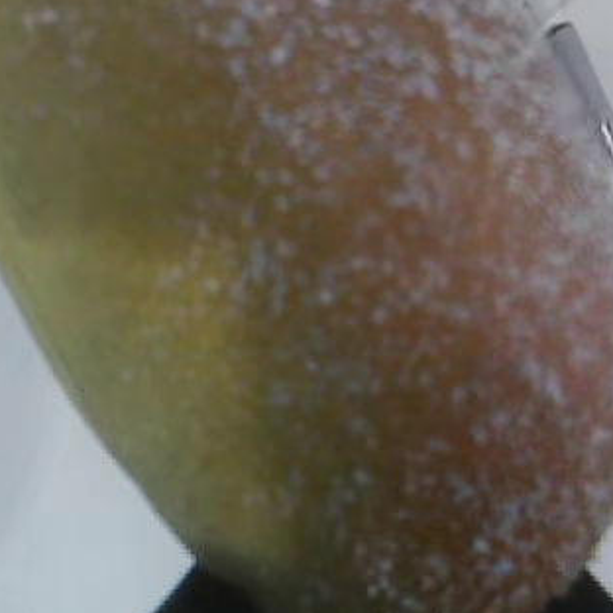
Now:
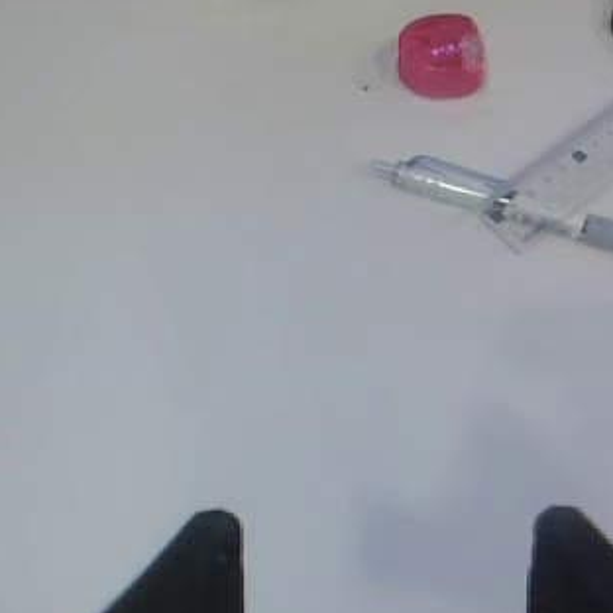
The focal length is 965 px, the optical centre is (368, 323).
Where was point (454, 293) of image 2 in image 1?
hidden
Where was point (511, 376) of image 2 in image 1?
hidden
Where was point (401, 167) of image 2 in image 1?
hidden
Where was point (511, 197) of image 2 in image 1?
hidden
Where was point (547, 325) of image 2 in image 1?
hidden
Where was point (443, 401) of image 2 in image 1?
hidden
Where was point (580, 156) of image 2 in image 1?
hidden
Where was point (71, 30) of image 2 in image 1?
out of view
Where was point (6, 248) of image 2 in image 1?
out of view
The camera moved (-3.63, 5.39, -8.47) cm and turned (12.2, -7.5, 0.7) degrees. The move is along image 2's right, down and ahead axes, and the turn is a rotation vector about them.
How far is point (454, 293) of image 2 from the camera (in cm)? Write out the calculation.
In image 1: hidden, so can't triangulate
Depth by eye ≈ 39.9 cm
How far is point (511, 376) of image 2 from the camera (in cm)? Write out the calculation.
In image 1: hidden, so can't triangulate
Depth by eye ≈ 38.2 cm
